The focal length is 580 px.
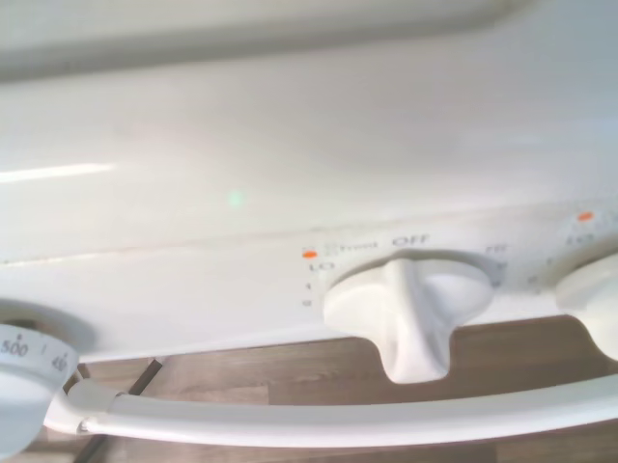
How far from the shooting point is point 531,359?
1.052 metres

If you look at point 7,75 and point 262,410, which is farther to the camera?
point 262,410

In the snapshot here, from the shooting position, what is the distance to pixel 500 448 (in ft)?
3.446

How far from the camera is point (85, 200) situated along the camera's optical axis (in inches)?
4.90

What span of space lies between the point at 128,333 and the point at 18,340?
3.8 centimetres

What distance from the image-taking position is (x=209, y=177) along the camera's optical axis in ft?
0.402

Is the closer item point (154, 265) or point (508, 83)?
point (508, 83)

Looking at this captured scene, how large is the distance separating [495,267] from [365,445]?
130 mm

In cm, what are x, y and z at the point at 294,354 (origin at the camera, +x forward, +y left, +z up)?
(105.9, 4.3, -21.9)

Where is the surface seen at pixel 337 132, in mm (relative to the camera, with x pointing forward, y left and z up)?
(119, -4, 21)

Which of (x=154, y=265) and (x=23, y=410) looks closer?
(x=154, y=265)

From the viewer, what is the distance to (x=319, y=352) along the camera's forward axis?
3.473 ft

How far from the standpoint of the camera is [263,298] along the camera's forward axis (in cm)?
17.6

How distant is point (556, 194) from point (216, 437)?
7.52 inches

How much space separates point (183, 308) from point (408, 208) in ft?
0.261

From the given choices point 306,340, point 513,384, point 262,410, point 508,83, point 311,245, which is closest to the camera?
point 508,83

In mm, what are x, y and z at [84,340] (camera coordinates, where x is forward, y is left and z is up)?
(192, 77, -35)

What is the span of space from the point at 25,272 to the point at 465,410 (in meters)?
0.198

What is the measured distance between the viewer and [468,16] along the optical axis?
0.124 meters

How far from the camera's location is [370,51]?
0.385ft

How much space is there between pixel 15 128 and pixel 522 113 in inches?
4.02

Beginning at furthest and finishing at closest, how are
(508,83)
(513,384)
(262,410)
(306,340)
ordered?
(513,384) > (262,410) > (306,340) > (508,83)

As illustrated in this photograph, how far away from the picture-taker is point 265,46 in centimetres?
12.4
